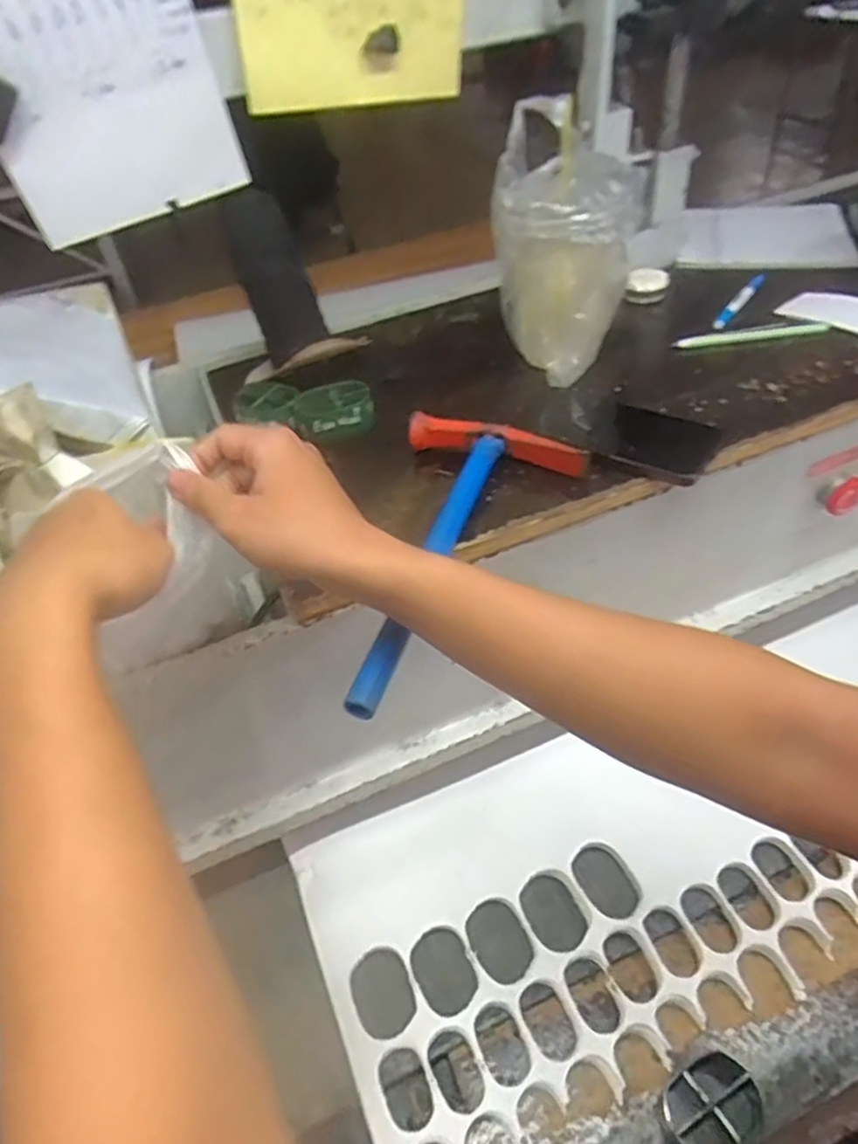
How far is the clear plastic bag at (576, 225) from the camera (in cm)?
62.4
